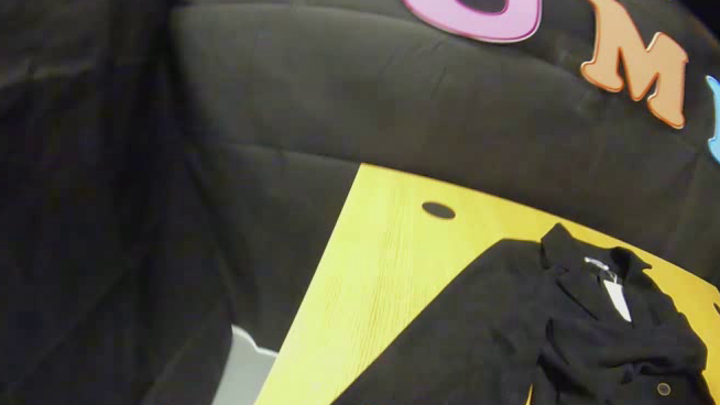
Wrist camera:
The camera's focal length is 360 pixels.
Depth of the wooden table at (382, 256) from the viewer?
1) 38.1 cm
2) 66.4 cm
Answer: 1
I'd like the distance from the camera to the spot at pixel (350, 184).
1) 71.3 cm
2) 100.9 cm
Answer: 1
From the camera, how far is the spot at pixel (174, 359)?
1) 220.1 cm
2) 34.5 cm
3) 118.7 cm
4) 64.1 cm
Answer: 4
